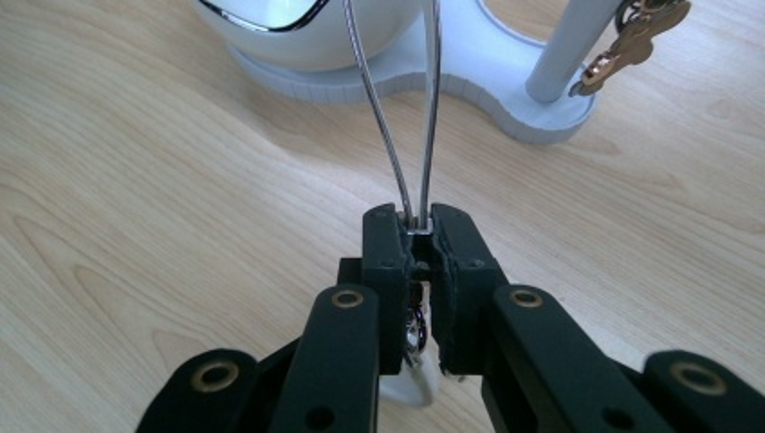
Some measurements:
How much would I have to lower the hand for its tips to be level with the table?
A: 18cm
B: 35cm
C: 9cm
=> C
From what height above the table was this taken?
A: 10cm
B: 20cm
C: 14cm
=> B
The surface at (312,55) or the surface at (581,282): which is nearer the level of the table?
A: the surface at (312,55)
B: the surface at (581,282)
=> B
